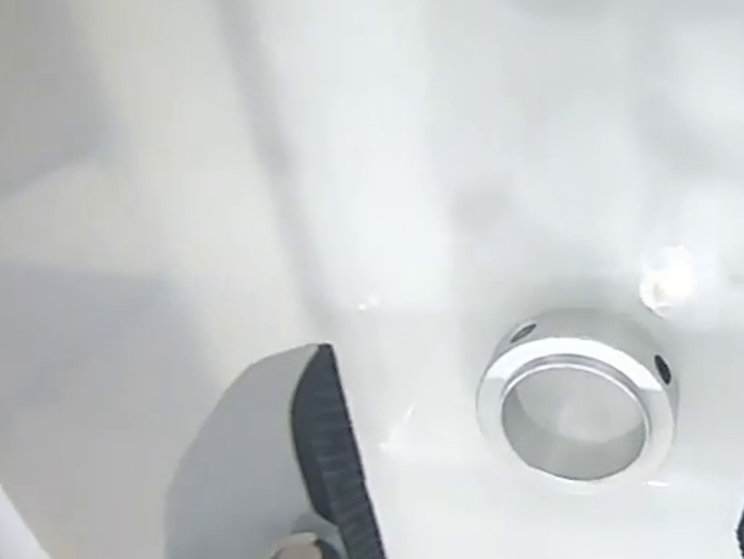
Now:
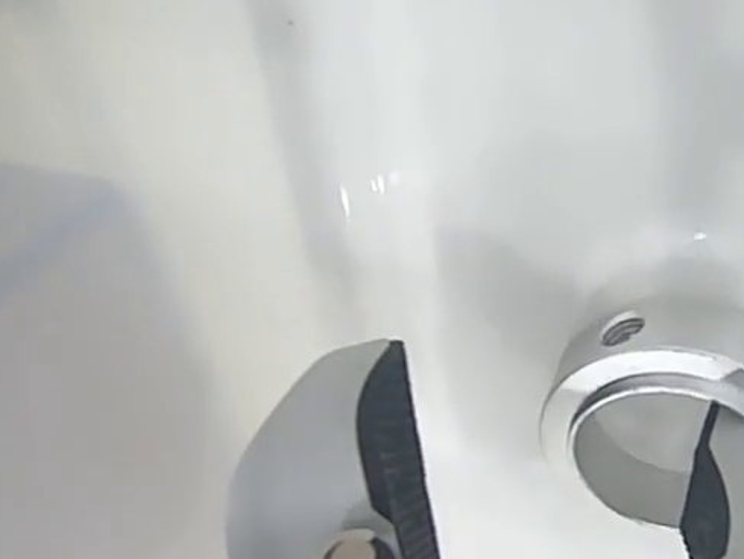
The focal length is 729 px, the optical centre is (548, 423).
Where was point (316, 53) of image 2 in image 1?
[300, 164]
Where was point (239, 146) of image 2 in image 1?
[250, 234]
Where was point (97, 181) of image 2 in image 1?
[149, 271]
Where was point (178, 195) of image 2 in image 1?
[207, 276]
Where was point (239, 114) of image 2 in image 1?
[249, 212]
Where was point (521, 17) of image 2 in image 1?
[430, 126]
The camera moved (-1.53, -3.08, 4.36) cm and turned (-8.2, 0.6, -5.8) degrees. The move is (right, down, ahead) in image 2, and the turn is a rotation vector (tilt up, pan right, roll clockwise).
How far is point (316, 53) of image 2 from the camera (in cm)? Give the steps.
Match in image 1: (300, 164)
Lens distortion: small
With the camera's turn undone = (300, 164) rotated by (8.2, -0.6, 5.8) degrees = (309, 12)
Parallax in y = 12 − 53 = -41 px
Pixels from centre = 12 − 423 = -411 px
Depth = (focal length × move down − pixels from centre × move ahead) / parallax = (729 × (-3.08) − (-411) × 4.36) / (-41) = (-2245.32 − (-1791.96)) / (-41) = -453.36 / (-41) = 11.1 cm
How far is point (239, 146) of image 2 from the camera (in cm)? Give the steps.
Match in image 1: (250, 234)
Lens distortion: small
With the camera's turn undone = (250, 234) rotated by (8.2, -0.6, 5.8) degrees = (252, 85)
Parallax in y = 85 − 146 = -61 px
Pixels from centre = 85 − 423 = -338 px
Depth = (focal length × move down − pixels from centre × move ahead) / parallax = (729 × (-3.08) − (-338) × 4.36) / (-61) = (-2245.32 − (-1473.68)) / (-61) = -771.64 / (-61) = 12.6 cm
